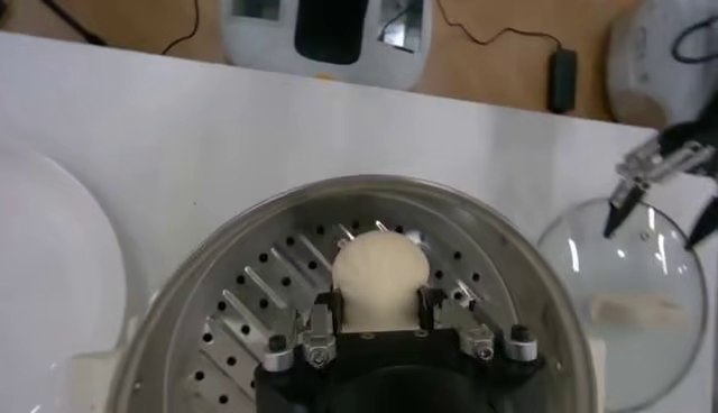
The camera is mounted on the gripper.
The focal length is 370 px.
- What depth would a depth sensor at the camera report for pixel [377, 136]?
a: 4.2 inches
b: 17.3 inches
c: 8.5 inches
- b
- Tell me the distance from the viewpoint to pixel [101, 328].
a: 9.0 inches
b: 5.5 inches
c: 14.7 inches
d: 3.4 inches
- c
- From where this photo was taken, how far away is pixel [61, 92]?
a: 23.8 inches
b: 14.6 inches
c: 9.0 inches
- b
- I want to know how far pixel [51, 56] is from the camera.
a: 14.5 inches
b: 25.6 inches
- a
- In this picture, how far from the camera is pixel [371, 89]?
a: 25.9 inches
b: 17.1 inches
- b
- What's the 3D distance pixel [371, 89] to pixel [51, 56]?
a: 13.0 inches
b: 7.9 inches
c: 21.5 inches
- a
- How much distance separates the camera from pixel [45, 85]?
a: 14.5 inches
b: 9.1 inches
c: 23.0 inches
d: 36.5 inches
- a
